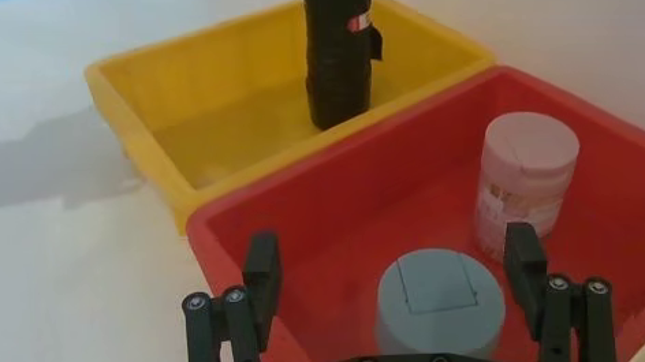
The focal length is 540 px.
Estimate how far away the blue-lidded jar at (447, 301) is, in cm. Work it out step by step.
Real size ~ 4.7 cm
Endpoints: (377, 299), (504, 304)
Size in pixels = sqrt((504 - 377)**2 + (304 - 299)**2) = 127 px
Distance from the camera = focal length * real size / size in pixels = 540 * 4.7 / 127 = 20.0 cm
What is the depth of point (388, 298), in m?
0.202
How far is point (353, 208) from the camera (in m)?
0.317
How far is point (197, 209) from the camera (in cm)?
25.6
